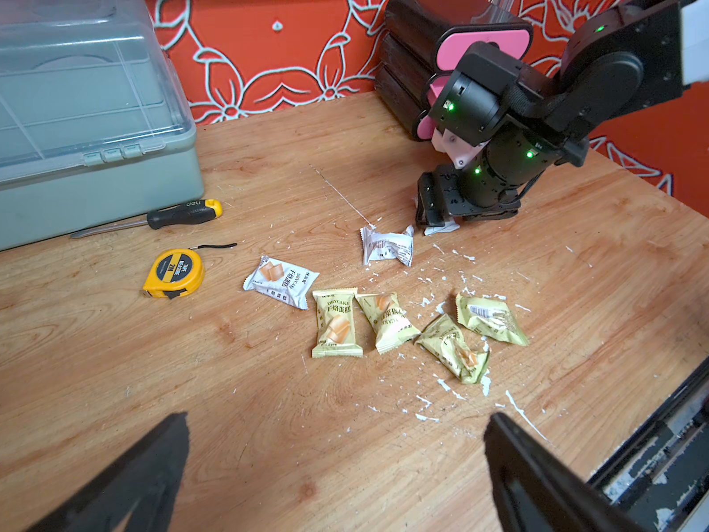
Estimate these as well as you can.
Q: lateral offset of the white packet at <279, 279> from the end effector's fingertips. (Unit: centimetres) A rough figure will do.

left: 6

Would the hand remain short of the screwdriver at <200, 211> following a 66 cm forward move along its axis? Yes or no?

No.

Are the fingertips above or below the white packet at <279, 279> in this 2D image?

Below.

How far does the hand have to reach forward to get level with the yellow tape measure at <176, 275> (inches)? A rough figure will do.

10

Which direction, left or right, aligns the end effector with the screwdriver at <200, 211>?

left

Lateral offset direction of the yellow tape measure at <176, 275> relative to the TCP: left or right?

left

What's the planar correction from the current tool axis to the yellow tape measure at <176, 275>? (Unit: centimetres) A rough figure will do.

left: 19; down: 9

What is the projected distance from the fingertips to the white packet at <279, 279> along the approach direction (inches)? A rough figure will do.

10

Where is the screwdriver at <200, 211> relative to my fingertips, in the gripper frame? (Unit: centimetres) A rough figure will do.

left: 18; down: 5; forward: 34

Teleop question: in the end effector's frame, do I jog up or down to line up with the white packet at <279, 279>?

down

